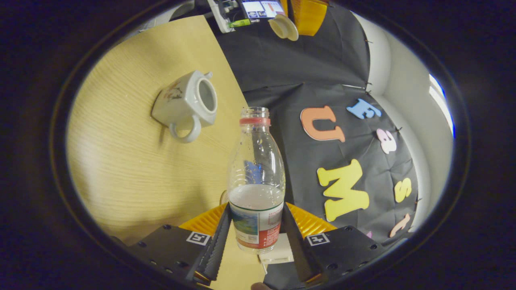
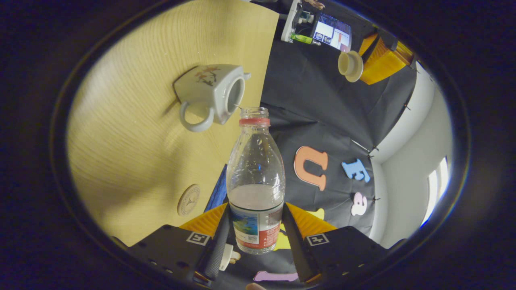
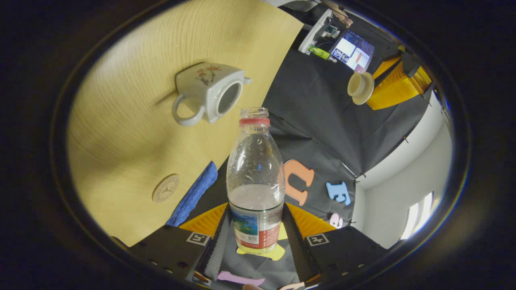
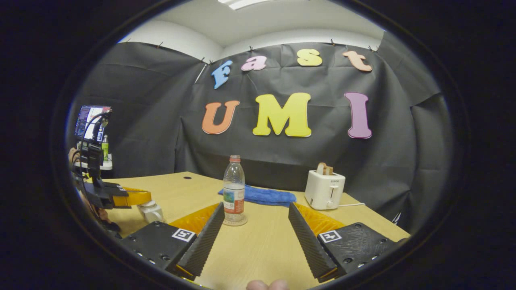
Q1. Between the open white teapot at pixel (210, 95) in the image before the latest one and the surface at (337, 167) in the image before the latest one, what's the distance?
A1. 148.4cm

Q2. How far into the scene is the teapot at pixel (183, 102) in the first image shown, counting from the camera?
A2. 12.6cm

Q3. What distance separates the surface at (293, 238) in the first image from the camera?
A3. 7.7cm

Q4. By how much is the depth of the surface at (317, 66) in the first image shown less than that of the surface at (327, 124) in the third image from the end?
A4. 25.7cm

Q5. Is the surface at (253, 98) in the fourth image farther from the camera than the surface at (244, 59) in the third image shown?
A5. Yep

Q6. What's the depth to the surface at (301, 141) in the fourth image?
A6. 66.7cm

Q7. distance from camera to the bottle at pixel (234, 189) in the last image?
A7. 32.3cm

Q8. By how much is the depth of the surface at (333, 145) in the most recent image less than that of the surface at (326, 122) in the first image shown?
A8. 24.3cm

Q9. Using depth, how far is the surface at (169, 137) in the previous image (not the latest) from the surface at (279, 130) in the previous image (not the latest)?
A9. 94.2cm

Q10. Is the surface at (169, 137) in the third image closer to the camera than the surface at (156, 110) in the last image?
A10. Yep

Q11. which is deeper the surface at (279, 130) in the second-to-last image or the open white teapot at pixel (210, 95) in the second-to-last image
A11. The surface at (279, 130) in the second-to-last image

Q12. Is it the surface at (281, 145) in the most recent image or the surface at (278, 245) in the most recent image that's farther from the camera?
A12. The surface at (281, 145) in the most recent image

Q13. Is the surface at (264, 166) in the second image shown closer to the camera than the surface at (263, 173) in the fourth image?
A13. Yep

